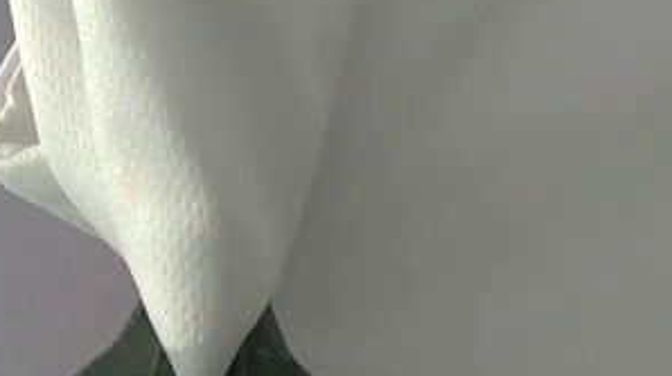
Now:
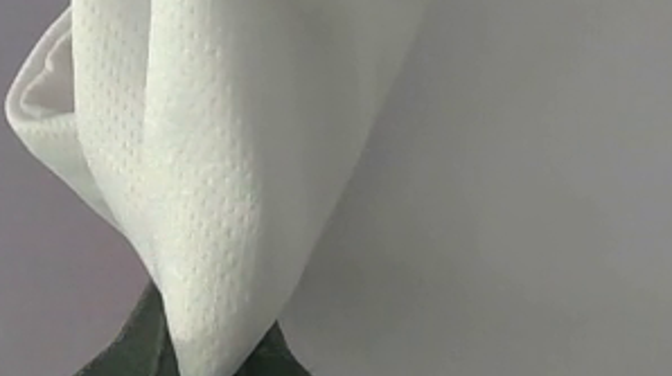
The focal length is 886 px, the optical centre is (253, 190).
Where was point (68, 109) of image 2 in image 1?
moved
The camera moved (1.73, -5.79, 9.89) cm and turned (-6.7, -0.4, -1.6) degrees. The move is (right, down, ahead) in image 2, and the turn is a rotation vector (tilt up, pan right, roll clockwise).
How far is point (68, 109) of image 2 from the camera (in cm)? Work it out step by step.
In image 1: it moved, so can't triangulate
Depth by eye ≈ 11.6 cm
